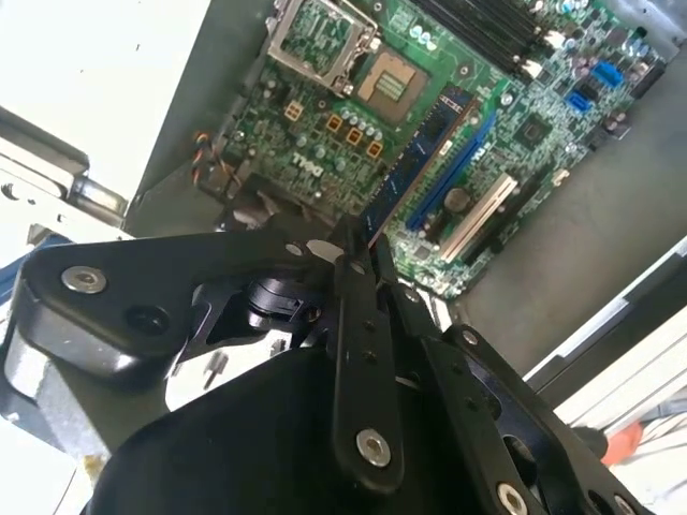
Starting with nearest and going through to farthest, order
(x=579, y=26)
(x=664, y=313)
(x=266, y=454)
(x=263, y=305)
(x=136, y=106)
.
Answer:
(x=266, y=454), (x=263, y=305), (x=136, y=106), (x=664, y=313), (x=579, y=26)

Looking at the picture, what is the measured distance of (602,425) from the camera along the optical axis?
0.506 metres

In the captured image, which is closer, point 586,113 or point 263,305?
point 263,305

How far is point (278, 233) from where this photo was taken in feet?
0.385

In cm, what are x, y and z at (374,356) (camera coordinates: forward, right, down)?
(8.3, 0.6, 2.0)

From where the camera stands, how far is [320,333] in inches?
3.98

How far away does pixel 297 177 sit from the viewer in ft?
1.140

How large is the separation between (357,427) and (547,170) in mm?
322

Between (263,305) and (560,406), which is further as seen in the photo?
(560,406)

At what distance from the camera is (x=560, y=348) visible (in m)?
0.236

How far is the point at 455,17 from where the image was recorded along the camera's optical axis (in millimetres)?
284

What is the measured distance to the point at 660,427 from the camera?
2.541ft

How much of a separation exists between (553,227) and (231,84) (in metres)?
0.261

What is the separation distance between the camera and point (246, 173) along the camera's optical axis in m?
0.327

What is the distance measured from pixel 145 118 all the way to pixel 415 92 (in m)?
0.197

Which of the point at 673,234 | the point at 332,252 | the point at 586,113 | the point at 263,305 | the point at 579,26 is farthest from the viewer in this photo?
the point at 586,113

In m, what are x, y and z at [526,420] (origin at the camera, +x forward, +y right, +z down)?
(0.093, 0.041, 0.036)

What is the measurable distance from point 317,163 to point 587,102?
8.12 inches

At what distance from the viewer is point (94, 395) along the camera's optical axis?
0.216ft

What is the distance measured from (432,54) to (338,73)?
0.068m

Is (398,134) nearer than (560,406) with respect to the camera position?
No

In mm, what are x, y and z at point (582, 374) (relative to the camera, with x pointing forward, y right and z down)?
(235, 134, 66)
